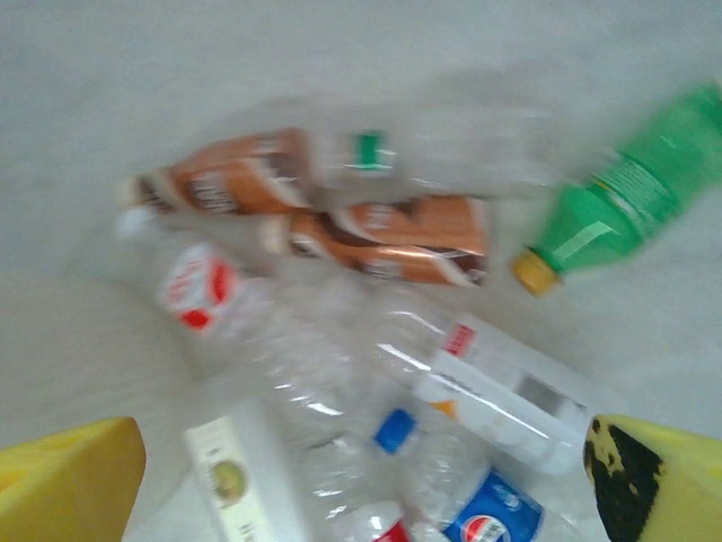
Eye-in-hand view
Input: depth from camera for the green bottle seen at <633, 191>
Use a full sentence.
Output: In camera coordinates, the green bottle seen at <633, 191> has a depth of 255 mm.
Input: depth from camera for the surface at <661, 209>
Use a full sentence.
Output: In camera coordinates, the surface at <661, 209> has a depth of 255 mm.
Input: depth from camera for the surface at <56, 474>
Use a full sentence.
Output: In camera coordinates, the surface at <56, 474> has a depth of 69 mm.
Input: depth from camera for the surface at <315, 211>
Use a full sentence.
Output: In camera coordinates, the surface at <315, 211> has a depth of 320 mm.
Input: depth from camera for the surface at <695, 90>
Use a full sentence.
Output: In camera coordinates, the surface at <695, 90> has a depth of 304 mm.
Input: depth from camera for the surface at <422, 200>
Use a full sentence.
Output: In camera coordinates, the surface at <422, 200> has a depth of 288 mm.
Input: Which is the closer of the two, the surface at <348, 190> or the surface at <23, 38>? Use a full sentence.
Output: Between the surface at <348, 190> and the surface at <23, 38>, the one that comes first in depth is the surface at <348, 190>.
Input: What is the true 3D distance from the surface at <56, 474> to the green bottle seen at <633, 191>? Use a full sentence.
Output: A string stretched from the surface at <56, 474> to the green bottle seen at <633, 191> would measure 290 mm.
